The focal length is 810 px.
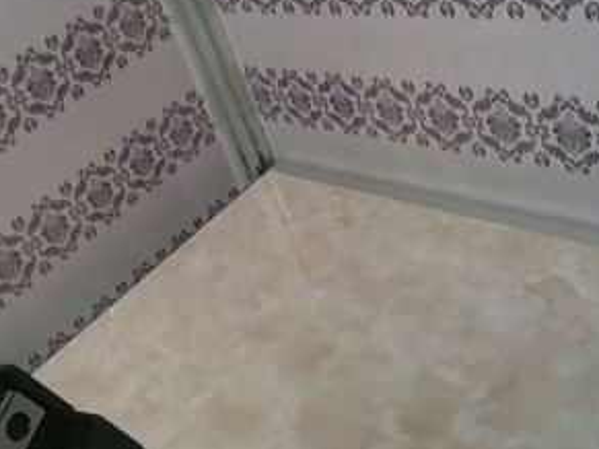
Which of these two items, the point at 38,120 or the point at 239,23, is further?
the point at 239,23

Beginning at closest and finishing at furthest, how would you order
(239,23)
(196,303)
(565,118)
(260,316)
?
(565,118) → (260,316) → (196,303) → (239,23)

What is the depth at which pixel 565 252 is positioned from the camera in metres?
0.65

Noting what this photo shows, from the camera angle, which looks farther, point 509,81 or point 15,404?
point 509,81

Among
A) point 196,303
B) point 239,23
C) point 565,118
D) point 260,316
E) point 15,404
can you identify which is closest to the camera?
point 15,404

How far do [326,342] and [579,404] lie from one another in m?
0.20

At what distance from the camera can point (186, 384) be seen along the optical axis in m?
0.66

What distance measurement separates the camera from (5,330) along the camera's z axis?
78.2cm

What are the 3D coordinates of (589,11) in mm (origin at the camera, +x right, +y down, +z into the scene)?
(198, -146, 569)

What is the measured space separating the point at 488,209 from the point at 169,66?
36.4cm

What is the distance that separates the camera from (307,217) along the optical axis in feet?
2.62

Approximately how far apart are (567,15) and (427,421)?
299 mm

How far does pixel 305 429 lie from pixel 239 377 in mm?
84

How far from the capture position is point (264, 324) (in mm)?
690

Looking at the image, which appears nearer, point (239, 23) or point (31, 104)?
point (31, 104)

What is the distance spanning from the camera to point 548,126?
0.66m

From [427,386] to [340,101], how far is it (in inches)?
12.96

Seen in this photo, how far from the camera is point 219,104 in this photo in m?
0.90

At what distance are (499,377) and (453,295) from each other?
9.4 cm

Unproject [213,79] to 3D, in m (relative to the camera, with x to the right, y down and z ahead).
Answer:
(-0.096, -0.160, 0.885)

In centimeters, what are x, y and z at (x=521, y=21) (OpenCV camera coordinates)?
(16.3, -15.0, 61.1)

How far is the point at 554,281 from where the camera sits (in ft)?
2.05

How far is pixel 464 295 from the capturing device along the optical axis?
0.64 metres
